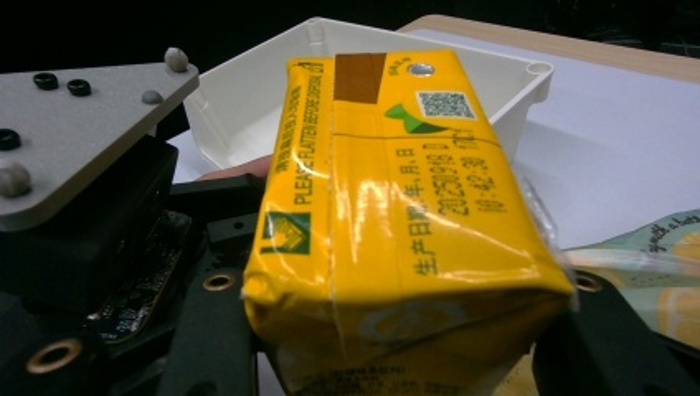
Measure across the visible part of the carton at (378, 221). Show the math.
Real span ≈ 4.8 cm
Edges: (258, 221), (532, 221)
Apparent span = 532 - 258 = 274 px
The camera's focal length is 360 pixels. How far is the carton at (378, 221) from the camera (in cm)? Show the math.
Depth = focal length × real span / apparent span = 360 × 4.8 / 274 = 6.3 cm
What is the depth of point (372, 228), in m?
0.06
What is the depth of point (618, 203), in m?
0.26
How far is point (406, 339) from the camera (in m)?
0.06
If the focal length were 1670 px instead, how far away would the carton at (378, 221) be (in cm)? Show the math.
Depth = focal length × real span / apparent span = 1670 × 4.8 / 274 = 29.3 cm
